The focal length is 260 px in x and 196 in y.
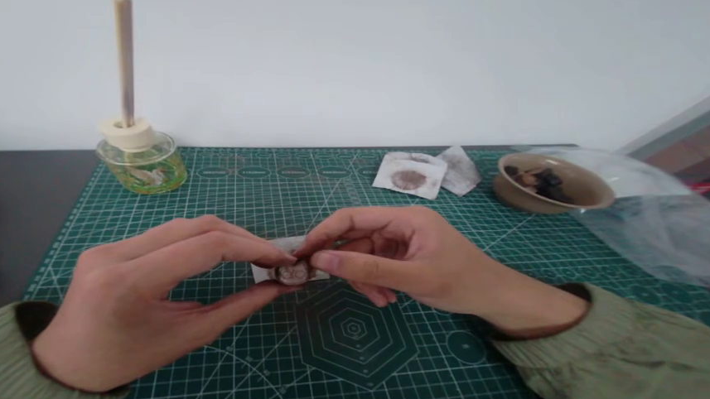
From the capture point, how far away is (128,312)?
0.074 metres

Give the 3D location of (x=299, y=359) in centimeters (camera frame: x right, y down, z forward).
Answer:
(-3.5, 14.7, 15.5)

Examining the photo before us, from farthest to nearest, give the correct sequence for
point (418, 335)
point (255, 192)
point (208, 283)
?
point (255, 192) > point (418, 335) > point (208, 283)

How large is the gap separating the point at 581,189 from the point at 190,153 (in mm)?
451

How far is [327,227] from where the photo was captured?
0.163 meters

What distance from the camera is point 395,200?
1.070 ft

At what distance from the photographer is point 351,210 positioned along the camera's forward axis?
17.3cm

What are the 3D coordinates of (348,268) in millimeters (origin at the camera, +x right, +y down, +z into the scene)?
(-3, 50, 139)

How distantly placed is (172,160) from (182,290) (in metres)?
0.178

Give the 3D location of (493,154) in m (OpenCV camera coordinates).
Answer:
(0.192, -0.081, 0.464)

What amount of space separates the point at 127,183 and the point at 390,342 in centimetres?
30.0

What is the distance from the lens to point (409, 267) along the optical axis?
146mm

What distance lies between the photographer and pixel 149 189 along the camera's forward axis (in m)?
0.224

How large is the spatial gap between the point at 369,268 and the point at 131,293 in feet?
0.368

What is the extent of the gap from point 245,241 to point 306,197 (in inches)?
7.03

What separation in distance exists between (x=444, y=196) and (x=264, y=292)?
0.898 ft

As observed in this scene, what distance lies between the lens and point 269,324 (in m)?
0.167

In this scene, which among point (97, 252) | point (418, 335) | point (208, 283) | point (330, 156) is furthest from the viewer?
point (330, 156)

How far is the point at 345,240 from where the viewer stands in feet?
0.629

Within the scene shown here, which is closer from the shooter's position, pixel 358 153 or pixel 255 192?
pixel 255 192

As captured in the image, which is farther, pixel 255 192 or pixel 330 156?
pixel 330 156

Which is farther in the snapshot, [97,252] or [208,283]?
[208,283]

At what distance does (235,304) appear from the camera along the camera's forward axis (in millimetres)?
121
